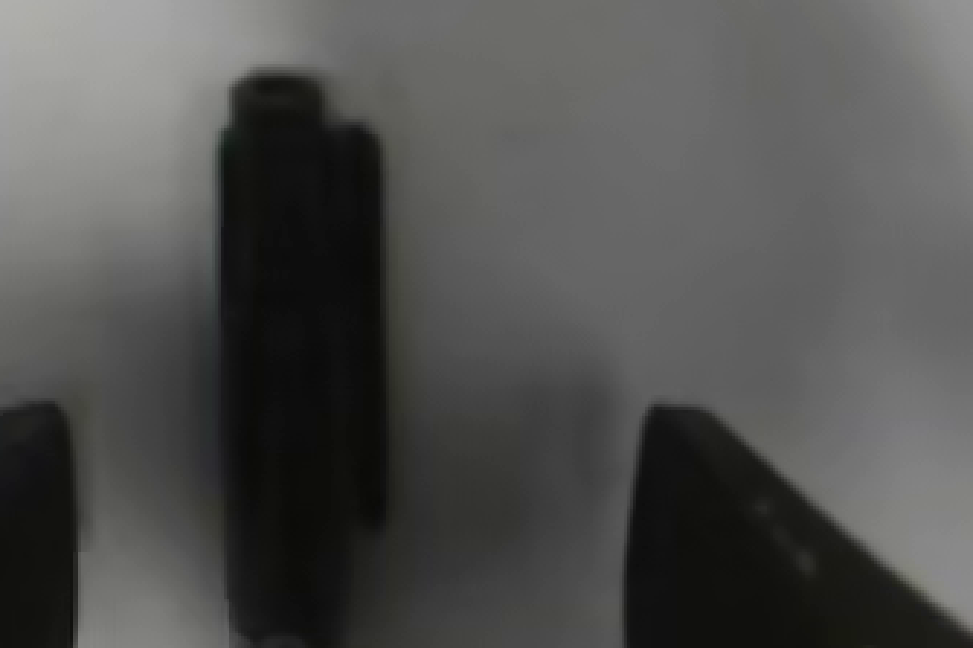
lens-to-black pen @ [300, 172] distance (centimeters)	11.0
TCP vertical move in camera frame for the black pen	up
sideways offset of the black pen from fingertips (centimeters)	left by 0.4
